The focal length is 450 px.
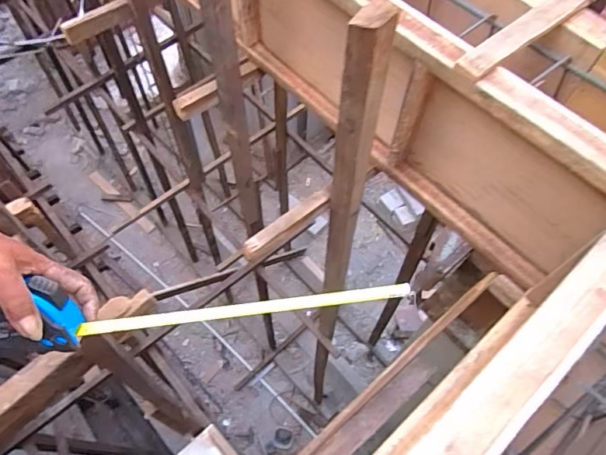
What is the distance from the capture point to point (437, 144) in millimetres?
1072

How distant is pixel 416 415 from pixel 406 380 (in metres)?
0.095

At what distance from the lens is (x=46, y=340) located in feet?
1.386

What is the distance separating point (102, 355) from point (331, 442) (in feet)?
1.748

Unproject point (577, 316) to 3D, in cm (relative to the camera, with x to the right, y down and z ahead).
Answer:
(36.8, 12.0, 59.4)

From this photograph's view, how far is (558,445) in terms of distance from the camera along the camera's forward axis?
0.863 m

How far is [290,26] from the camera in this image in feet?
4.149

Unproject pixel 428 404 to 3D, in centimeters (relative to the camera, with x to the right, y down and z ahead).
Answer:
(25.4, 35.8, 88.9)

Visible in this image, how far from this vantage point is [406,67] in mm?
917

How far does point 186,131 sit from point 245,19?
90.7 cm

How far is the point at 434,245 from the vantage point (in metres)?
2.145

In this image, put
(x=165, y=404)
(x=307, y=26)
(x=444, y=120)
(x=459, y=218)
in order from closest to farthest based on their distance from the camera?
(x=444, y=120)
(x=459, y=218)
(x=307, y=26)
(x=165, y=404)

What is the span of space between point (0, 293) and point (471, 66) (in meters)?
0.786

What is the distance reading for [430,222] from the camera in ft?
7.065

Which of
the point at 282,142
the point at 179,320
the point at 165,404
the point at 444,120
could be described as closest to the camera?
the point at 179,320

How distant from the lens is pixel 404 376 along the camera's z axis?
3.205ft

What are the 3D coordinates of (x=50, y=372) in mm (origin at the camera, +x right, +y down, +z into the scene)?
(-539, 312, 951)

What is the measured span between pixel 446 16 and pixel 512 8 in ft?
0.453

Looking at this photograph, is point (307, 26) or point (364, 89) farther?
point (307, 26)

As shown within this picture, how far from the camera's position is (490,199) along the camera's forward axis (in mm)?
1046

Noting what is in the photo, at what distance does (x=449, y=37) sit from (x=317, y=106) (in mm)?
482

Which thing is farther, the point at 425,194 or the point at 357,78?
the point at 425,194

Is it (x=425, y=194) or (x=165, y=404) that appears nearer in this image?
(x=425, y=194)
